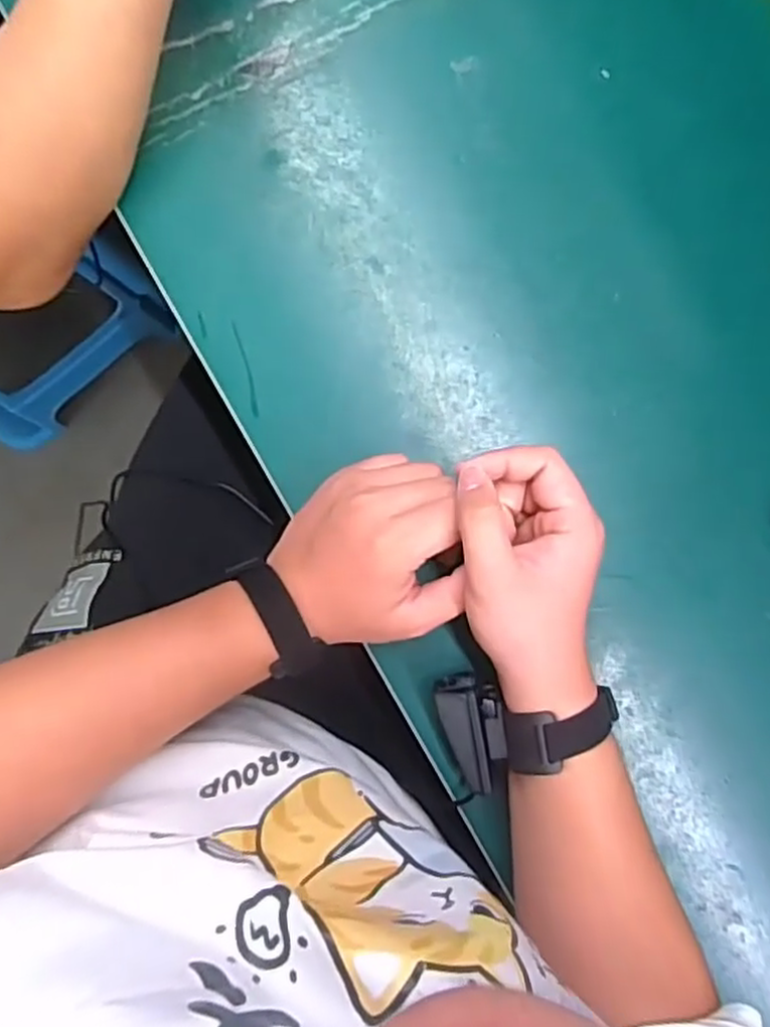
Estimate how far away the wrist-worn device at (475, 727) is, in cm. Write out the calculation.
Endpoints: (461, 674), (488, 795)
Actual size ≈ 7.5 cm
Apparent size = √((488 - 461)² + (795 - 674)²) = 124 px
Focal length ≈ 720 px
Depth = focal length × actual size / apparent size = 720 × 7.5 / 124 = 43.5 cm
